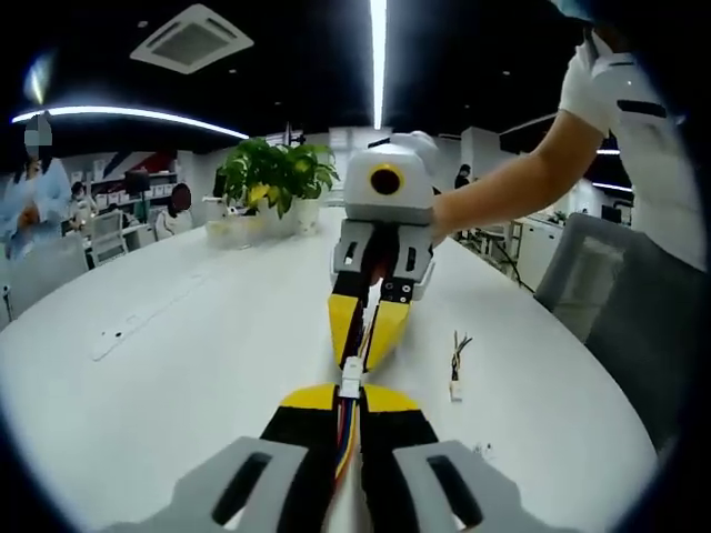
Question: At which pixel can you see the white oval table, and how far away, in cm?
Answer: [167, 366], 15.8cm

Question: please estimate depth for the small white connector at pixel [351, 380]
(in cm) Answer in a sentence.
Answer: The scene depth at the small white connector at pixel [351, 380] is 12.3cm.

Question: Taking depth into account, what's the distance between the spot at pixel [494, 310] and the potted plant at pixel [272, 178], in cm? Answer in a sentence.
Answer: Going straight from the spot at pixel [494, 310] to the potted plant at pixel [272, 178] covers 59.7cm.

Question: Is the spot at pixel [270, 366] in excess of 40cm from the lens?
Answer: no

Question: How far off is the spot at pixel [286, 376] from whoever took this picture, in cm? Answer in a sentence.
Answer: The distance from the camera to the spot at pixel [286, 376] is 17.3cm.

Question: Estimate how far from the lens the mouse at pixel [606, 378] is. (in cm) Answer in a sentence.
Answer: I don't see a mouse.

